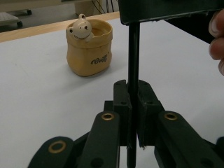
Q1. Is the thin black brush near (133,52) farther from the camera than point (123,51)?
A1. nope

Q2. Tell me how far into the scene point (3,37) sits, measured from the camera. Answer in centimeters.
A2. It's roughly 39.5 centimeters from the lens.

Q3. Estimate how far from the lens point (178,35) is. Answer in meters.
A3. It's 0.430 meters away.

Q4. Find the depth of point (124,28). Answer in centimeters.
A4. Depth: 43.6 centimeters.

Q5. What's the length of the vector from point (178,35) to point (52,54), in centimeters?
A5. I get 34.1 centimeters.

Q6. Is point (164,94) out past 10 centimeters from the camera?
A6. yep

